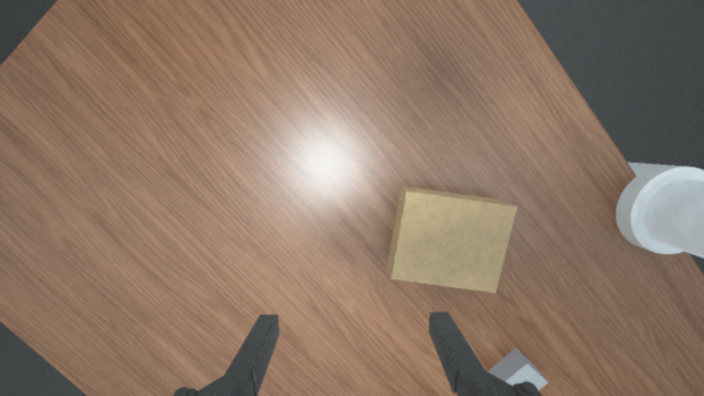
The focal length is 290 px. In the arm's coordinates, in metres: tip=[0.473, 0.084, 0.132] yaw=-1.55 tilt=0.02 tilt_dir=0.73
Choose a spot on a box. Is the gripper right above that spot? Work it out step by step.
Box: at (450, 239)
Going straight down, the gripper lands at: (354, 228)
Error right in the image: about 0.092 m
Error up in the image: about -0.002 m
Image right, in the arm's axes = (cos(yaw), sin(yaw)) = (cos(-1.55), sin(-1.55)) = (0.021, -1.000)
Image up, in the arm's axes = (-sin(yaw), cos(yaw)) = (1.000, 0.021)
Move = error right * image right + error up * image up = 0.092 * (0.021, -1.000) + (-0.002) * (1.000, 0.021) = (0.000, -0.092) m
Goal = tip + move = (0.473, 0.084) + (0.000, -0.092) = (0.473, -0.008) m
Length of the move = sqrt(0.000^2 + (-0.092)^2) = 0.092 m
Lined up (within 0.02 m)? 0.092 >= 0.02, so no
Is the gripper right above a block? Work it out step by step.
Block: at (518, 370)
Going straight down, the gripper lands at: (354, 228)
Error right in the image: about 0.177 m
Error up in the image: about -0.157 m
Image right, in the arm's axes = (cos(yaw), sin(yaw)) = (cos(-1.55), sin(-1.55)) = (0.021, -1.000)
Image up, in the arm's axes = (-sin(yaw), cos(yaw)) = (1.000, 0.021)
Move = error right * image right + error up * image up = 0.177 * (0.021, -1.000) + (-0.157) * (1.000, 0.021) = (-0.153, -0.180) m
Goal = tip + move = (0.473, 0.084) + (-0.153, -0.180) = (0.320, -0.096) m
Length of the move = sqrt((-0.153)^2 + (-0.180)^2) = 0.236 m
Lined up (within 0.02 m)? 0.236 >= 0.02, so no
